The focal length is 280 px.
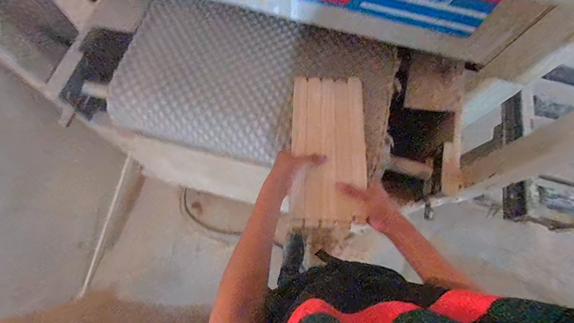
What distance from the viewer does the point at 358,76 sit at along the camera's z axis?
0.633 metres

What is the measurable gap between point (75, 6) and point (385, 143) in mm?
928

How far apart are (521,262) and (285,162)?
65.27 inches

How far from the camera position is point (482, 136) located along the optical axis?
0.999m

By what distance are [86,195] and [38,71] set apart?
63.9 centimetres

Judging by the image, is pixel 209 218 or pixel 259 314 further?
pixel 209 218

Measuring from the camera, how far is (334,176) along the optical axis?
1.817 ft

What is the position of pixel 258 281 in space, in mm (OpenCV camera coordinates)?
(-42, 177, 414)

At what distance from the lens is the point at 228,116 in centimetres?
61.8

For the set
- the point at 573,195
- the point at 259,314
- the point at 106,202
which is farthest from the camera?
the point at 106,202

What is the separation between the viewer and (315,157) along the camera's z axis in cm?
55.0

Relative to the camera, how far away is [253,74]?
2.134ft

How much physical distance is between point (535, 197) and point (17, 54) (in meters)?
1.287

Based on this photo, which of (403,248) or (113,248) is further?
(113,248)

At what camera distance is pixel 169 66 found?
64.2 centimetres

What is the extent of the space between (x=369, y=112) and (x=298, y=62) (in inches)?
8.01

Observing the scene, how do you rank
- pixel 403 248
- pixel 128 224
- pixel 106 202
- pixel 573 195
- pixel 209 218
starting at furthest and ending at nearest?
pixel 209 218 → pixel 128 224 → pixel 106 202 → pixel 573 195 → pixel 403 248

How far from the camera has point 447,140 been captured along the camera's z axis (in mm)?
638

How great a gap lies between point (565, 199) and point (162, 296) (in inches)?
61.56

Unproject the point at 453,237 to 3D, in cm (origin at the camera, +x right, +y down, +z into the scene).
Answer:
(96.1, 43.8, 161.5)

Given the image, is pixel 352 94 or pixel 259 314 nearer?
pixel 259 314

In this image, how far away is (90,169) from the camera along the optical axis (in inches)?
44.02

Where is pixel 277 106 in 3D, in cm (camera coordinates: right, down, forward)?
(-2.1, -12.4, 62.5)
